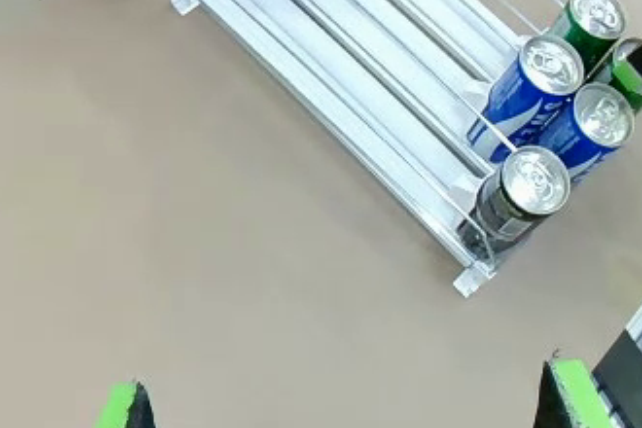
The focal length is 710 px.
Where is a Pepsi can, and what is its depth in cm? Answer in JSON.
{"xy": [537, 84], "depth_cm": 49.1}
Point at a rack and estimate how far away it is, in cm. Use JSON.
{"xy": [378, 32], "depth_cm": 65.1}
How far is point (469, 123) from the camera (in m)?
0.626
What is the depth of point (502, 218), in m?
0.500
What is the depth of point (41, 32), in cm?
62.4
